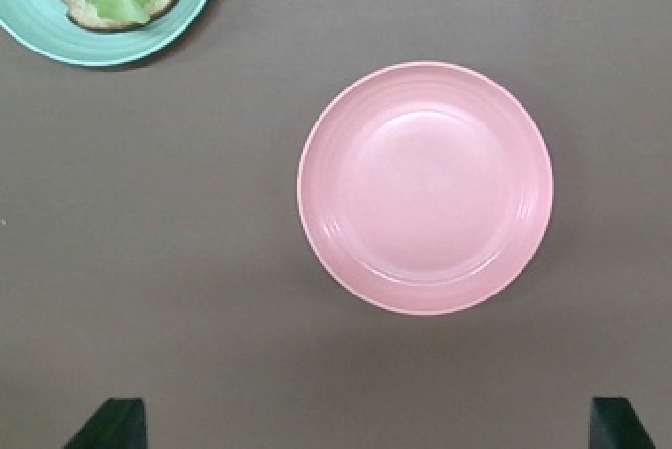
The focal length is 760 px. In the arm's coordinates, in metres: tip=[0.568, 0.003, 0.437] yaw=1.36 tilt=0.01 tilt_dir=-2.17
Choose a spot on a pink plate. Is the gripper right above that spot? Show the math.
Pink plate: pixel (426, 181)
Spot straight below the gripper: (410, 163)
Error right in the image ≈ 0.012 m
Error up in the image ≈ -0.015 m
Image right, in the arm's axes = (cos(yaw), sin(yaw)) = (cos(1.36), sin(1.36)) = (0.209, 0.978)
Image up, in the arm's axes = (-sin(yaw), cos(yaw)) = (-0.978, 0.209)
Move = error right × image right + error up × image up = 0.012 × (0.209, 0.978) + (-0.015) × (-0.978, 0.209) = (0.017, 0.009) m
Goal = tip + move = (0.568, 0.003) + (0.017, 0.009) = (0.585, 0.012) m
Length of the move = √(0.017² + 0.009²) = 0.019 m
Lined up (within 0.02 m)? 0.019 < 0.02, so yes
